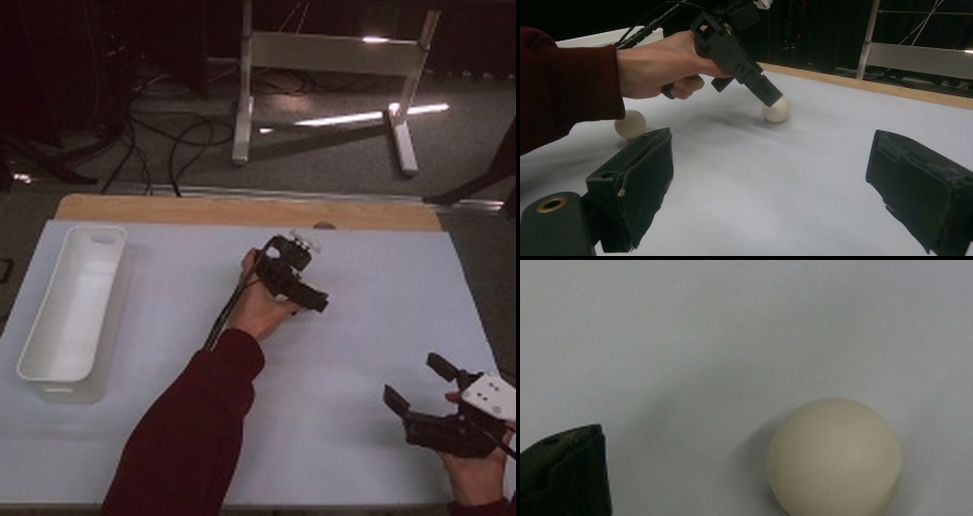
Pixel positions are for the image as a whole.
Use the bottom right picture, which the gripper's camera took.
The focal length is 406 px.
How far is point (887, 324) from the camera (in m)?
0.165
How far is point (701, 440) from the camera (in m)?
0.147
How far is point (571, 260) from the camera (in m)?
0.176
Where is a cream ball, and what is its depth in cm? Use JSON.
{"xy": [834, 464], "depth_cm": 10.9}
